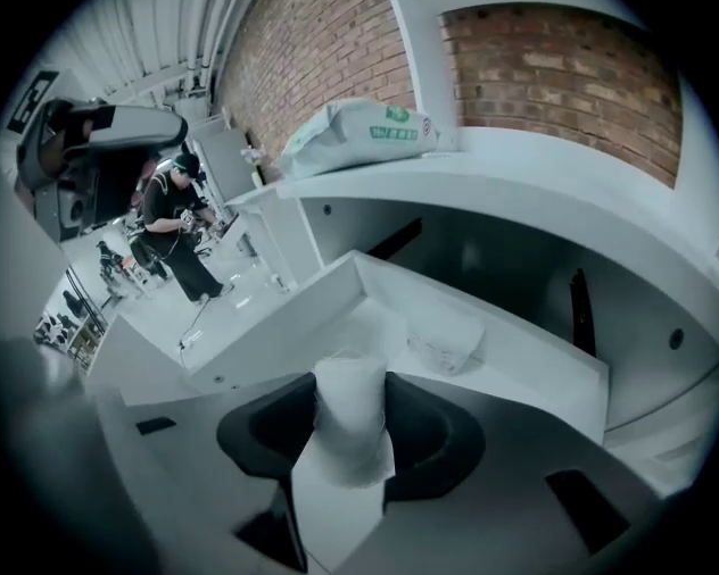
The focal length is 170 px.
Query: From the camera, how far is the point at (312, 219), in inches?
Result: Around 8.2 inches.
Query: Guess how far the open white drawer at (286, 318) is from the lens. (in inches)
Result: The camera is 8.0 inches from the open white drawer at (286, 318).
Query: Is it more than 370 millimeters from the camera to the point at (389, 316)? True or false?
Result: false
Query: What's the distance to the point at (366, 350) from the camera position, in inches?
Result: Somewhere near 8.2 inches.
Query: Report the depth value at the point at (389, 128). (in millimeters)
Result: 117 millimeters, roughly.
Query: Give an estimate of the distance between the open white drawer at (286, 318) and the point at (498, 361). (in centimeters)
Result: I get 25.2 centimeters.
